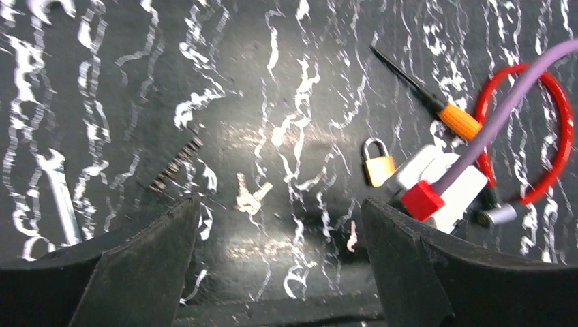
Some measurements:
In the picture, is moving to the orange-handled screwdriver @ (x=452, y=119) from the centre a move away from or towards the right edge?
Answer: Towards
If a printed copy of the photo were rotated by 180 degrees twice, where would the orange-handled screwdriver @ (x=452, y=119) be, right or left?
Answer: Right
